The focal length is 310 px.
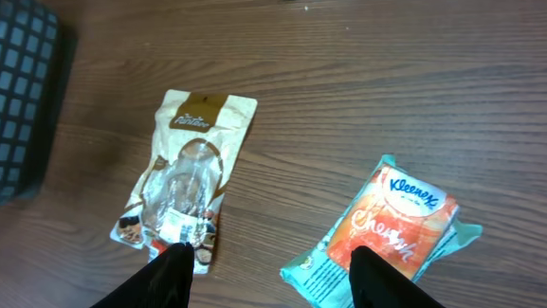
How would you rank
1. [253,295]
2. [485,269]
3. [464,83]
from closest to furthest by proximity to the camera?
[485,269]
[464,83]
[253,295]

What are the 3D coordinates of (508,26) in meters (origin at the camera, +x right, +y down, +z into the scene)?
(0.232, -0.126, 0.298)

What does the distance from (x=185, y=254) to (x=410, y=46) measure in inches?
13.12

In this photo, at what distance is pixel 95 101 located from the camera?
0.524m

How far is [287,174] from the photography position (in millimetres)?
364

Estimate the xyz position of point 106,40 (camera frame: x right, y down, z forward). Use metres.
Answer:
(-0.298, -0.204, 0.542)

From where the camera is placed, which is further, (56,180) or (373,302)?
(56,180)

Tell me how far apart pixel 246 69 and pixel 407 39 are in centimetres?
19.9

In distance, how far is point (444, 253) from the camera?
0.200m

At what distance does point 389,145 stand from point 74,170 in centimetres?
49.9

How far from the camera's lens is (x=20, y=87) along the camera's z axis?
1.587 feet

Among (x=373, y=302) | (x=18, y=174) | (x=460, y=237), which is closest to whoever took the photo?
(x=373, y=302)

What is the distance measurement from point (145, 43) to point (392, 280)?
1.754 ft

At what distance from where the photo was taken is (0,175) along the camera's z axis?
0.475 m

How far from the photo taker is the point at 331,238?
0.208 m

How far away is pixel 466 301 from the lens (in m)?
0.277

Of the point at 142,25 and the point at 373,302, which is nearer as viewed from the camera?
the point at 373,302

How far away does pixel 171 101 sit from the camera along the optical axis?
44.8 centimetres

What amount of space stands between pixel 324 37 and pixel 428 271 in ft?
0.921

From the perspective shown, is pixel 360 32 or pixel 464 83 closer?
pixel 464 83

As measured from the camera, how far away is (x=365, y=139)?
0.335 m

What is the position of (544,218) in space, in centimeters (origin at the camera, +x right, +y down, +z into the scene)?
(23.4, 5.6, 26.4)

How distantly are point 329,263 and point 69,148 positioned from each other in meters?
0.508
